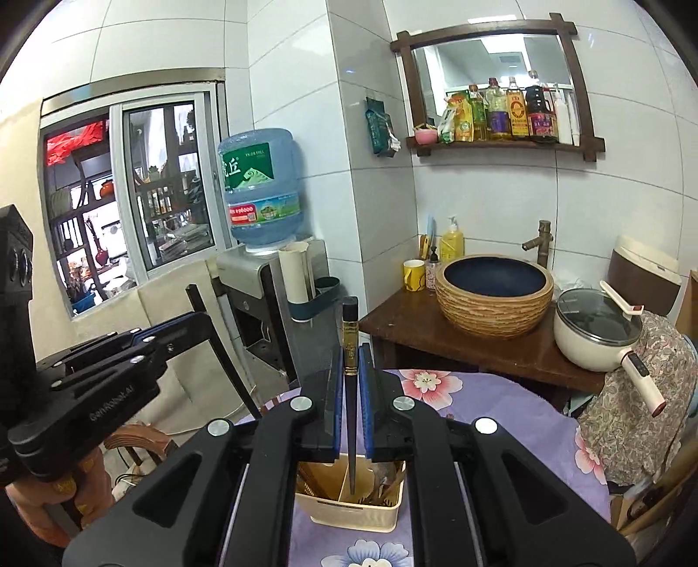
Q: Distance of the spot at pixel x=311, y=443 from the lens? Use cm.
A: 6.7 cm
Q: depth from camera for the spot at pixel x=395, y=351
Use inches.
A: 33.8 in
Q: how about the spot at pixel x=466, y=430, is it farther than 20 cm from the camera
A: no
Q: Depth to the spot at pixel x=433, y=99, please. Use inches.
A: 33.7 in
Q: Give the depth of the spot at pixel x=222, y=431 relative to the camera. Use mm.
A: 63 mm
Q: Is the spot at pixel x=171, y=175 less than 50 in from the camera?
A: yes
